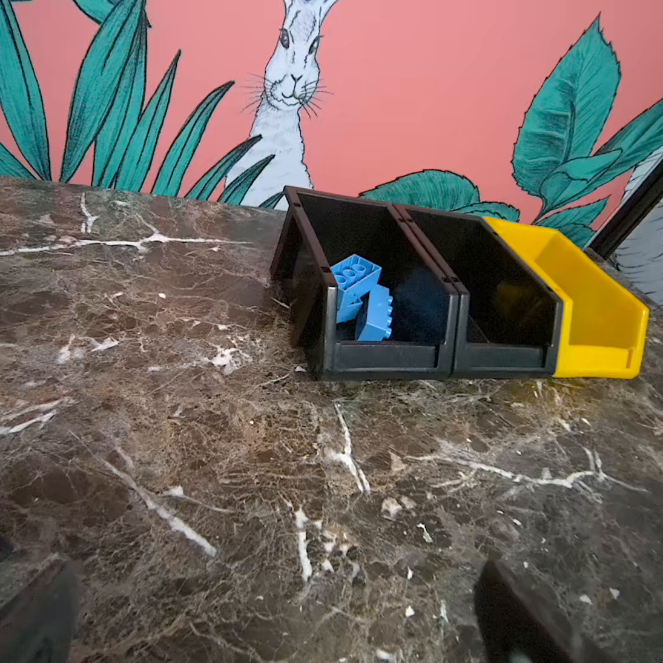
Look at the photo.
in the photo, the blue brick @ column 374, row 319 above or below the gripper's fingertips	Above.
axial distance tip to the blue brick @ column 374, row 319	272mm.
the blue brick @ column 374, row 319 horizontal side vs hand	Right.
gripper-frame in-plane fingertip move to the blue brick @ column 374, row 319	Right 95mm and down 51mm.
